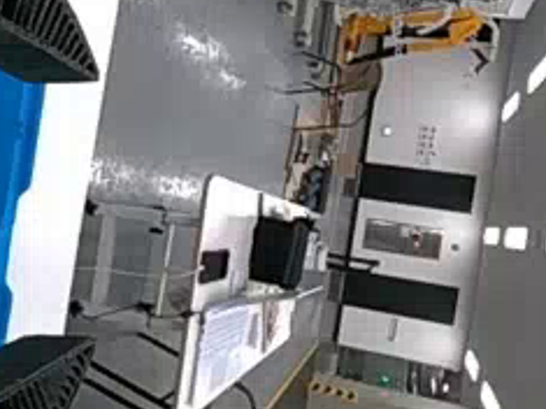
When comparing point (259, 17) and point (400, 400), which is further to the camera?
point (400, 400)

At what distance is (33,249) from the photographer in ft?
1.805

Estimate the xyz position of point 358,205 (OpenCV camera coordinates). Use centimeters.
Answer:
(153.4, 2.3, 897.5)

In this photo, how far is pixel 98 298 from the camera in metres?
1.309

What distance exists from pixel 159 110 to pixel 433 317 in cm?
752.9

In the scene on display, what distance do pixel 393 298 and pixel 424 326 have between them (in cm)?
69.6

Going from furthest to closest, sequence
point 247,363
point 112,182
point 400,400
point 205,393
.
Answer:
1. point 400,400
2. point 112,182
3. point 247,363
4. point 205,393

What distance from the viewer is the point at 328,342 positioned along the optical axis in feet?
29.460

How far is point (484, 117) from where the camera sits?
840.1 cm

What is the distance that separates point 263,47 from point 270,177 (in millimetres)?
1048

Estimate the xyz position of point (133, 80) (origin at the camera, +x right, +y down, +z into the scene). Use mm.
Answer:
(-585, -523, 2119)

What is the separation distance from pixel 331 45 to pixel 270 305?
160.71 inches

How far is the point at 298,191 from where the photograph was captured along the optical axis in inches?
192.72

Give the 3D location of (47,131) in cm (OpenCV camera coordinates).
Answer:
(-24.5, -8.0, 54.6)

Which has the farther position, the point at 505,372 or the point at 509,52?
the point at 509,52

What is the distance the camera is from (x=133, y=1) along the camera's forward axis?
2.028 m

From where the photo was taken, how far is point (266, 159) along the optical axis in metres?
3.911

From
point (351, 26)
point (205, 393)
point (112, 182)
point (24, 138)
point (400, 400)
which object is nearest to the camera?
point (24, 138)

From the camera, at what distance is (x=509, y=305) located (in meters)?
6.523

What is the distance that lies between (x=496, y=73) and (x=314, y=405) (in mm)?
6099

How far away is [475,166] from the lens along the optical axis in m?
8.448

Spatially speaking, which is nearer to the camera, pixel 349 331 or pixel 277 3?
pixel 277 3

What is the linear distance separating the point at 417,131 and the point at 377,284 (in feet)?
9.134
